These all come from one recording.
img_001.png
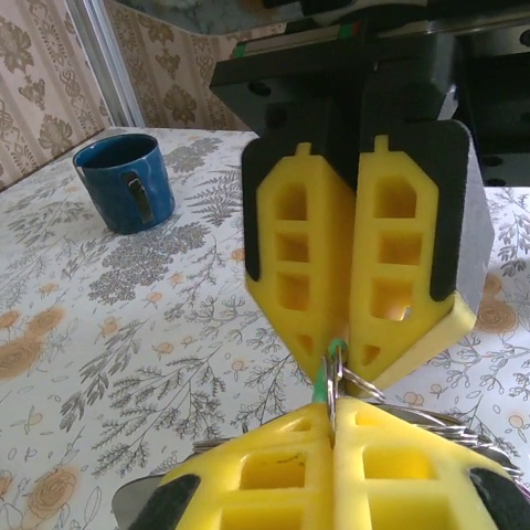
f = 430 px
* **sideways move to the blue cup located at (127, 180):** 207 mm left
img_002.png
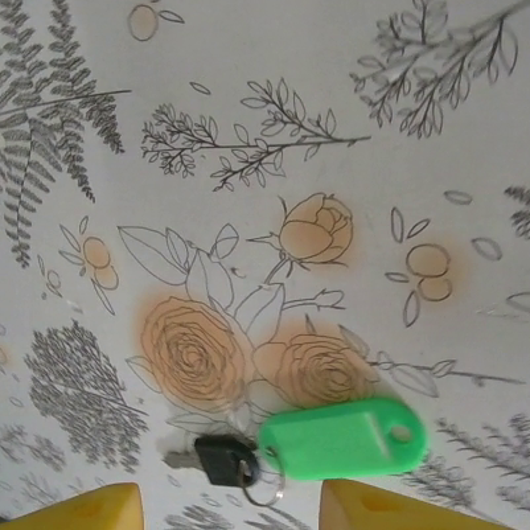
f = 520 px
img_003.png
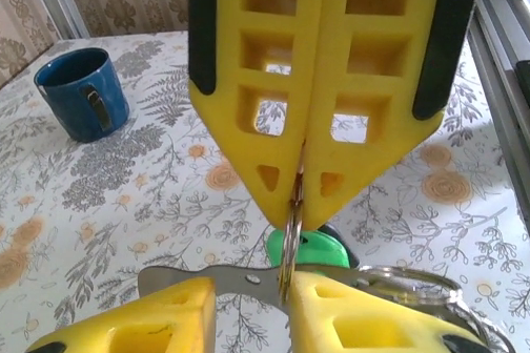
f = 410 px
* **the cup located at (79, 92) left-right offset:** 185 mm left
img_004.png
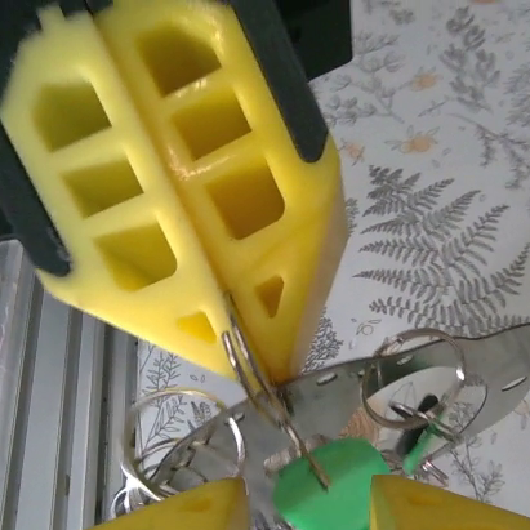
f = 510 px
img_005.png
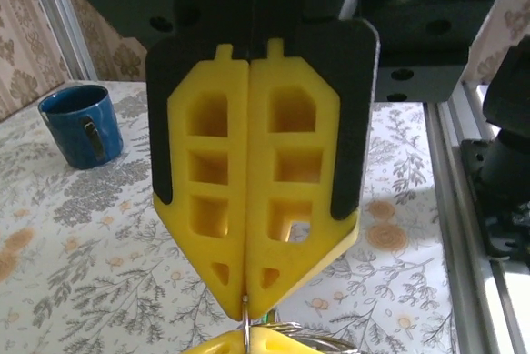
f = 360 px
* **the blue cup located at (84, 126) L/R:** left
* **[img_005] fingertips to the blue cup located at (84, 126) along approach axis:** 371 mm
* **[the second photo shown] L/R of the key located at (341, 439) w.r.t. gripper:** right
